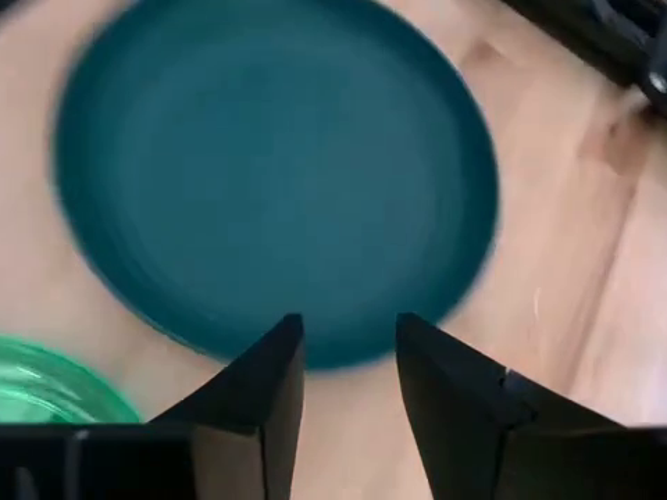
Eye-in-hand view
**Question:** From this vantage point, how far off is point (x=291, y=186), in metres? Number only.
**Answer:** 0.230

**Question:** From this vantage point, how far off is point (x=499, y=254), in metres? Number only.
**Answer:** 0.248

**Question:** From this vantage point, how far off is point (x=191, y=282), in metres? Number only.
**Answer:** 0.200

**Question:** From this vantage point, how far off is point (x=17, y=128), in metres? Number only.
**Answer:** 0.202

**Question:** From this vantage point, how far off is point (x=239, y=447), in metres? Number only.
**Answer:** 0.046

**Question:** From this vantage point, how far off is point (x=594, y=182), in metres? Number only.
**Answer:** 0.283

